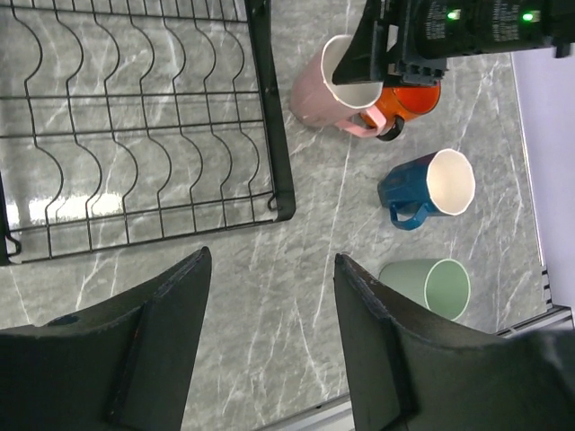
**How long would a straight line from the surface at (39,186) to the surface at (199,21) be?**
About 26.8 centimeters.

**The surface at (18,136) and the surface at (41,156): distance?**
About 2.8 centimeters.

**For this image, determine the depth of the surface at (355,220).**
About 51.0 centimeters.

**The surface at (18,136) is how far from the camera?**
About 35.3 centimeters.

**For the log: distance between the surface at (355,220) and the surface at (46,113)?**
About 39.7 centimeters.

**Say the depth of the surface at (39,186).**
About 36.0 centimeters.

